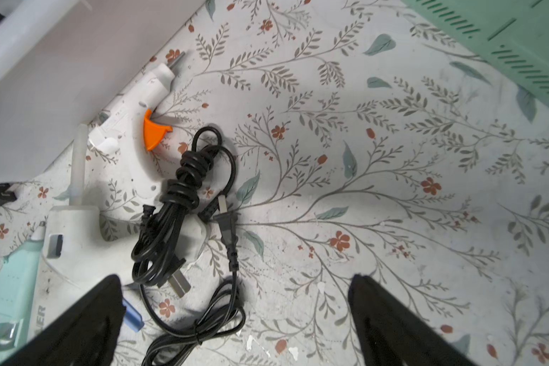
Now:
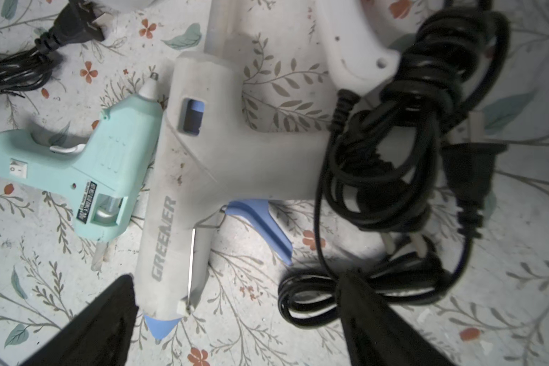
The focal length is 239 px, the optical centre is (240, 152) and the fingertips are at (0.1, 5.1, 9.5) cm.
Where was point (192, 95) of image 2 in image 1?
[55, 232]
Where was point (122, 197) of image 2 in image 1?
[19, 320]
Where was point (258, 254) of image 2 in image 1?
[131, 336]
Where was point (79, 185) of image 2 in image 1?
out of view
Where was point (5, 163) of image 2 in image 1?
out of view
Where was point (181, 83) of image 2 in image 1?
[49, 226]
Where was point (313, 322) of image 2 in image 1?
out of view
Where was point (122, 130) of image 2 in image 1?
[17, 268]
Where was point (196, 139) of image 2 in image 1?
[58, 259]
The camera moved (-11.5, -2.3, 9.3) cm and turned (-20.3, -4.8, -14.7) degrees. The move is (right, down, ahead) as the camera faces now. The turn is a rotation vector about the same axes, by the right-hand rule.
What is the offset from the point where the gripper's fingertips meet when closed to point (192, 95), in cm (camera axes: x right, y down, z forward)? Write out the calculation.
Match in image 1: (55, 232)
Lens distortion: small
With the camera's turn undone = (55, 232) rotated by (20.3, 4.8, 14.7) degrees = (86, 101)
Shift in x = 86 − 192 = -106 px
Pixels from centre = 86 − 240 = -154 px
Depth = (focal length × move right − pixels from centre × move ahead) / shift = (239 × (-11.5) − (-154) × 9.3) / (-106) = (-2748.5 − (-1432.2)) / (-106) = -1316.3 / (-106) = 12.4 cm
Right of the camera ≈ -2.5 cm
Down from the camera ≈ -2.8 cm
From the fingertips = (right, down, depth) − fingertips = (-2.5, -2.8, 12.4) − (0.1, 5.1, 9.5) = (-2.6, -7.9, 2.9) cm
Would closing now pinch that exact spot? no
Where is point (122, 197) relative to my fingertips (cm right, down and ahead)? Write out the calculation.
Match in image 1: (19, 320)
Lens distortion: small
With the camera's turn undone = (19, 320) rotated by (20.3, 4.8, 14.7) degrees = (57, 164)
Shift in x = 57 − 122 = -65 px
Pixels from centre = 57 − 240 = -183 px
Depth = (focal length × move right − pixels from centre × move ahead) / shift = (239 × (-11.5) − (-183) × 9.3) / (-65) = (-2748.5 − (-1701.9)) / (-65) = -1046.6 / (-65) = 16.1 cm
Right of the camera = (x − centre x) × depth / focal length = (122 − 240) × 16.1 / 239 = -7.9 cm
Down from the camera = (y − centre y) × depth / focal length = (197 − 152) × 16.1 / 239 = 3.0 cm
From the fingertips = (right, down, depth) − fingertips = (-7.9, 3.0, 16.1) − (0.1, 5.1, 9.5) = (-8.0, -2.1, 6.6) cm
Would closing now pinch that exact spot? no
